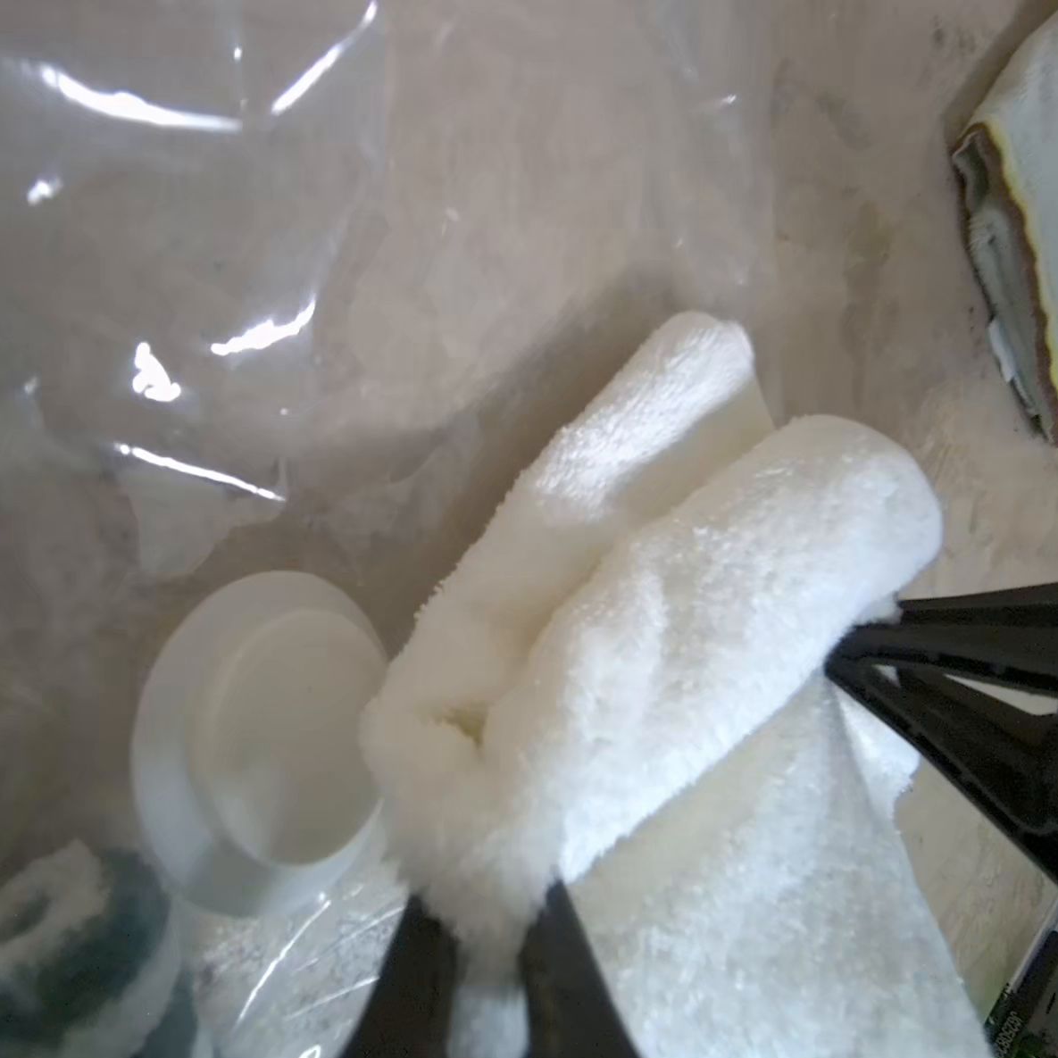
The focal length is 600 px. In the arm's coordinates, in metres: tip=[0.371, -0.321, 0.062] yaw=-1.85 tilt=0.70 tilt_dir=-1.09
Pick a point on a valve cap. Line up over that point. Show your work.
Valve cap: pixel (263, 742)
Going straight down, the gripper lands at: (380, 759)
Error right in the image ≈ -0.026 m
Error up in the image ≈ 0.009 m
Image right, in the arm's axes = (cos(yaw), sin(yaw)) = (cos(-1.85), sin(-1.85)) = (-0.276, -0.961)
Image up, in the arm's axes = (-sin(yaw), cos(yaw)) = (0.961, -0.276)
Move = error right × image right + error up × image up = -0.026 × (-0.276, -0.961) + 0.009 × (0.961, -0.276) = (0.016, 0.023) m
Goal = tip + move = (0.371, -0.321) + (0.016, 0.023) = (0.387, -0.298) m
Length of the move = √(0.016² + 0.023²) = 0.028 m
Lined up before the move (within 0.02 m)? 0.028 ≥ 0.02, so no
